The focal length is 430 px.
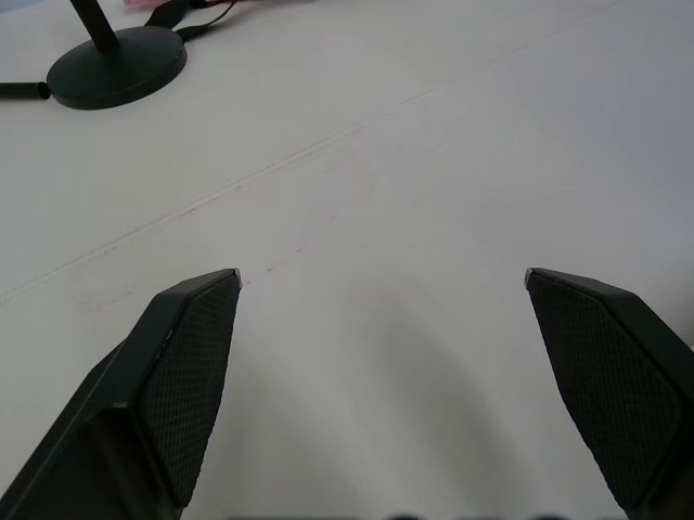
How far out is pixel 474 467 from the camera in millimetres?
127

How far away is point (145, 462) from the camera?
0.197 feet

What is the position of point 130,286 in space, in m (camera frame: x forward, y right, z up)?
(0.181, -0.093, -0.012)

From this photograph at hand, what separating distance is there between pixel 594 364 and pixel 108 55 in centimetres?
34.8

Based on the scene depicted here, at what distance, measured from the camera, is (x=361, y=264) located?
180 millimetres

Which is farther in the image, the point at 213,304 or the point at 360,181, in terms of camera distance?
the point at 360,181

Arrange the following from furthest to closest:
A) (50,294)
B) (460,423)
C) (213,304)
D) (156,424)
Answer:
(50,294)
(460,423)
(213,304)
(156,424)

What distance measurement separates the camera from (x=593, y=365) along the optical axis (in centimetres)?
7.6

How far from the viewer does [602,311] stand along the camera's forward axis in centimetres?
7.3

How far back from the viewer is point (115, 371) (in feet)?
0.20

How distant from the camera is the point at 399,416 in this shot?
0.14 meters

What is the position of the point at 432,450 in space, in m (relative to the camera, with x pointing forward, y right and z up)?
(0.132, 0.025, -0.059)

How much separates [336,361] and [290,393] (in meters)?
0.02

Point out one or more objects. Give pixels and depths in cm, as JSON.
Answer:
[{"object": "black stand", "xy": [114, 65], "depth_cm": 29.0}]

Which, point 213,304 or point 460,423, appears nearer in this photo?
point 213,304

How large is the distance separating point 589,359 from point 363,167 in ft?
0.53

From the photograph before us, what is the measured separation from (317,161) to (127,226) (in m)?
0.10

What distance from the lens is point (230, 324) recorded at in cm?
9.5
